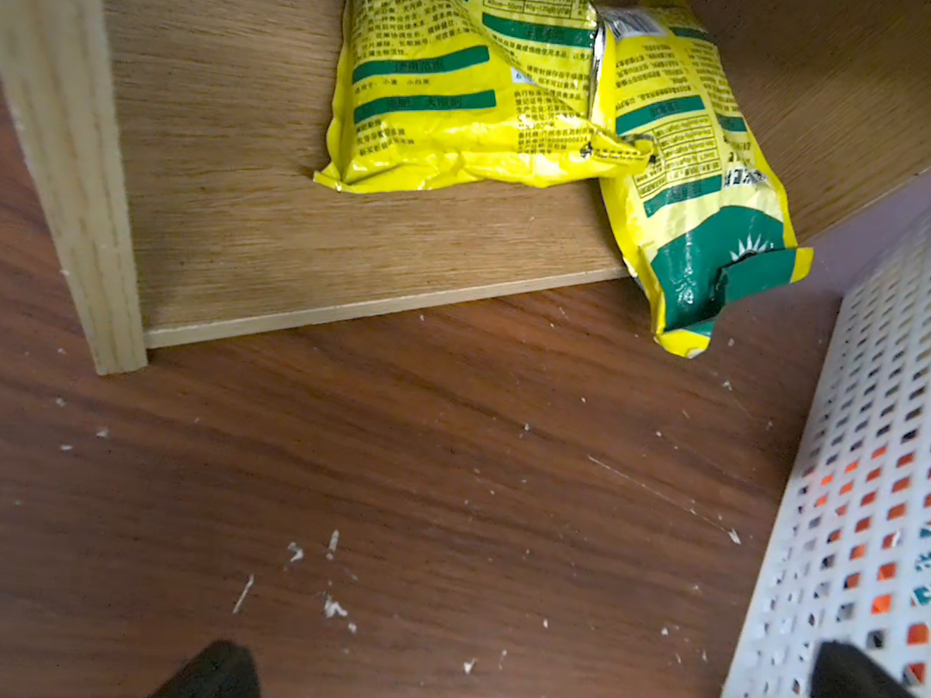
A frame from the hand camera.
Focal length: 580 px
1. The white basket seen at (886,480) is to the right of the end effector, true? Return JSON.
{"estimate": true}
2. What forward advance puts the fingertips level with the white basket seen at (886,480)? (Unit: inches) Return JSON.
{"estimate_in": 3.4}
